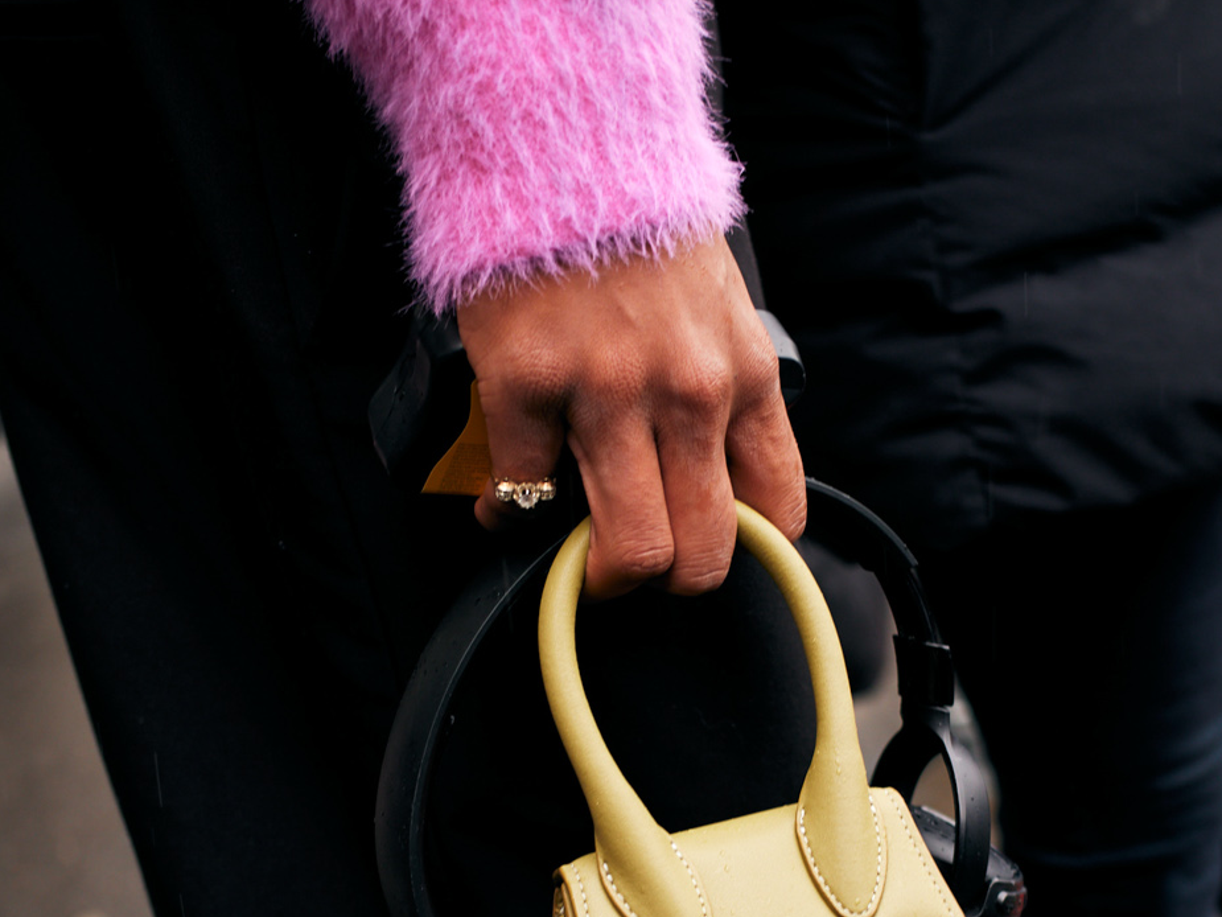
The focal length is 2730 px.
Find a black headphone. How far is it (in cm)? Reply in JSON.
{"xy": [898, 757], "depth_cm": 87.1}
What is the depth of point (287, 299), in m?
0.80
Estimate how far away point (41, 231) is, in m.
0.84
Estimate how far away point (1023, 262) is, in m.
1.10
